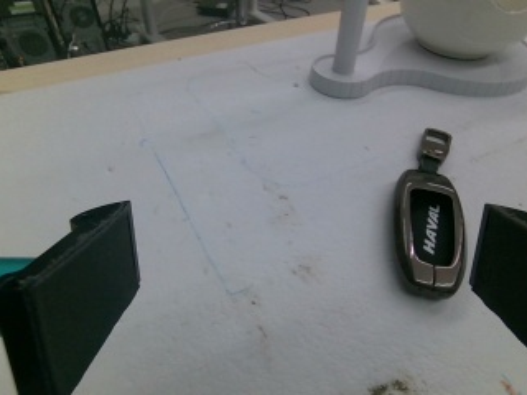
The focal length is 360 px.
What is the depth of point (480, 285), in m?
0.093
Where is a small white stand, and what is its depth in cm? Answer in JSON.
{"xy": [392, 61], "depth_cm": 34.6}
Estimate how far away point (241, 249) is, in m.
0.206
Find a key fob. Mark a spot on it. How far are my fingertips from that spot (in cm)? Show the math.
Where the fingertips would meet: at (299, 221), depth: about 11.4 cm
Key fob: at (429, 224), depth: about 20.4 cm
Ahead = object depth - fingertip depth = 20.4 - 11.4 = 9.0 cm
Right of the fingertips: about 8.2 cm
Down from the fingertips: about 0.8 cm
Total distance = sqrt(ahead^2 + right^2 + down^2) = sqrt(9.0^2 + 8.2^2 + 0.8^2) = 12.2 cm
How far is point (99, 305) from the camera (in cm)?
7.4
